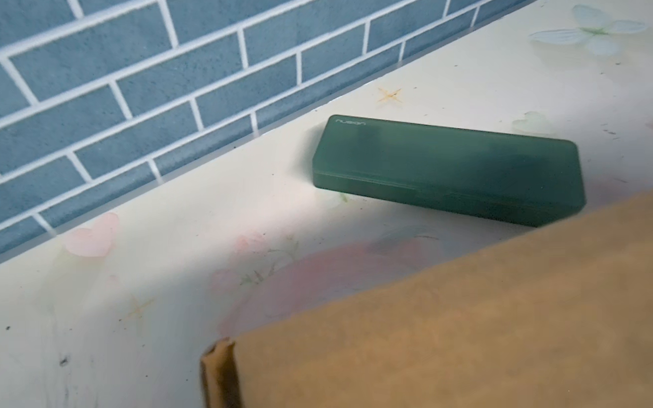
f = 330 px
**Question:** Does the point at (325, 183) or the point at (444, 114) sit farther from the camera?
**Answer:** The point at (444, 114).

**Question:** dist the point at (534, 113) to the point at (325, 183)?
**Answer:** 8.7 inches.

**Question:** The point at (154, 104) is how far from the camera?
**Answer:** 12.3 inches.

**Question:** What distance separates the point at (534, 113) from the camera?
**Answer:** 15.0 inches.

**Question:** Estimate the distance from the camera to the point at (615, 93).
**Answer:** 15.8 inches.

